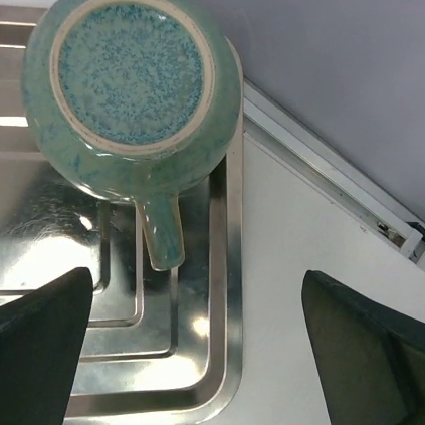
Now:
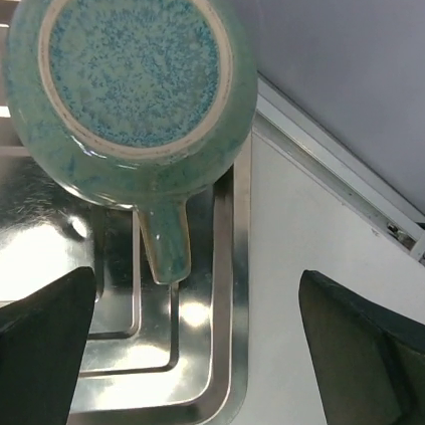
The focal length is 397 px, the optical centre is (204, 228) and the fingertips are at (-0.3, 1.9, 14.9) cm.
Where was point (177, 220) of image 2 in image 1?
[170, 211]
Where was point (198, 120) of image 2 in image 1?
[185, 121]
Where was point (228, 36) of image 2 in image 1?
[210, 50]
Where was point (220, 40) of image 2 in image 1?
[203, 53]
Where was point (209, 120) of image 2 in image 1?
[194, 121]
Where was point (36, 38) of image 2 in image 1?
[48, 54]
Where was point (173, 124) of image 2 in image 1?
[163, 125]
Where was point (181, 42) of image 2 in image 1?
[170, 56]
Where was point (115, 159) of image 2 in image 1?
[113, 155]
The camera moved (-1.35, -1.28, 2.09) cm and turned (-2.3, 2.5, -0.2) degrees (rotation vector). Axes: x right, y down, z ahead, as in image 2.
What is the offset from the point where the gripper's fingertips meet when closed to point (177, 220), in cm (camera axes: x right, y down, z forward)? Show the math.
In image 1: (170, 211)
Lens distortion: small
Without the rotation = (170, 211) rotated by (2.3, -2.5, 0.2) degrees = (152, 195)
Parallax in x = 152 - 177 = -25 px
Pixels from centre = 152 - 204 = -52 px
Depth = (focal length × move right - pixels from centre × move ahead) / parallax = (397 × (-1.35) - (-52) × 2.09) / (-25) = (-535.95 - (-108.68)) / (-25) = -427.27 / (-25) = 17.1 cm
Right of the camera = (x - centre x) × depth / focal length = (177 - 204) × 17.1 / 397 = -1.2 cm
Down from the camera = (y - centre y) × depth / focal length = (220 - 228) × 17.1 / 397 = -0.3 cm
From the fingertips = (right, down, depth) - fingertips = (-1.2, -0.3, 17.1) - (-0.3, 1.9, 14.9) = (-0.9, -2.2, 2.2) cm
Is that point where the fingertips would close? no
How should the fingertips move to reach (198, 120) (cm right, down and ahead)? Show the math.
In image 1: (185, 121)
Lens distortion: small
Without the rotation = (185, 121) rotated by (2.3, -2.5, 0.2) degrees = (168, 103)
Parallax in x = 168 - 198 = -30 px
Pixels from centre = 168 - 204 = -36 px
Depth = (focal length × move right - pixels from centre × move ahead) / parallax = (397 × (-1.35) - (-36) × 2.09) / (-30) = (-535.95 - (-75.24)) / (-30) = -460.71 / (-30) = 15.4 cm
Right of the camera = (x - centre x) × depth / focal length = (198 - 204) × 15.4 / 397 = -0.2 cm
Down from the camera = (y - centre y) × depth / focal length = (120 - 228) × 15.4 / 397 = -4.2 cm
From the fingertips = (right, down, depth) - fingertips = (-0.2, -4.2, 15.4) - (-0.3, 1.9, 14.9) = (0.1, -6.1, 0.5) cm
Is that point where the fingertips would close? no
